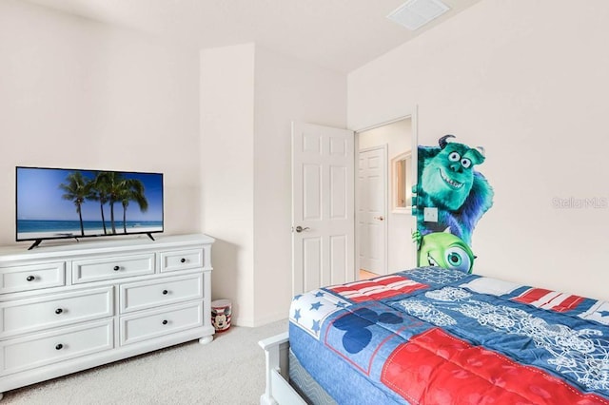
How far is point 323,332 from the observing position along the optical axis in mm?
1217

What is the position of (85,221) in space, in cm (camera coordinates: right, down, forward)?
(-170, 15, 219)

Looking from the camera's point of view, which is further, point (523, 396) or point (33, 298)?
point (33, 298)

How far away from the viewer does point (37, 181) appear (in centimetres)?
202

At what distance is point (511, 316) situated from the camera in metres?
1.26

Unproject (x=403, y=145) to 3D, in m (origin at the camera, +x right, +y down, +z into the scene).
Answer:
(1.44, -0.82, 4.10)

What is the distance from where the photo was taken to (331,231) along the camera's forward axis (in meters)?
3.20

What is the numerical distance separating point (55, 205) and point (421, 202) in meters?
2.97

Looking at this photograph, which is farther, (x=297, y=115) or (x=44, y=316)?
(x=297, y=115)

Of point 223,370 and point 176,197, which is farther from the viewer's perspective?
point 176,197

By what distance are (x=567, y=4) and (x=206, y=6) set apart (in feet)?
8.09

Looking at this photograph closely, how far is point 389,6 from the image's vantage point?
87.0 inches

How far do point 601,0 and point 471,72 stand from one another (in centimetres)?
73

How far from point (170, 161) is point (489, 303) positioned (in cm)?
274

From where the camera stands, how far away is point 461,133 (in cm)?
231

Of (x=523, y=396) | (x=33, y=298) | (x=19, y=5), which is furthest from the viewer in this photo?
(x=19, y=5)

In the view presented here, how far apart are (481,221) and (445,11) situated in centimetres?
170

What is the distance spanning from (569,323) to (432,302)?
0.52m

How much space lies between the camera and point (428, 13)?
229 cm

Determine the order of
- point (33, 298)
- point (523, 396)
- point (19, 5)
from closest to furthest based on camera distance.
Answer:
point (523, 396) < point (33, 298) < point (19, 5)

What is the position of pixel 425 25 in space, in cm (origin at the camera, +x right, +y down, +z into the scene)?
(105, -154, 245)

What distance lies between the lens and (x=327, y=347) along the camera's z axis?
3.85 feet

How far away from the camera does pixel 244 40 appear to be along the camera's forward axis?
2.71 metres
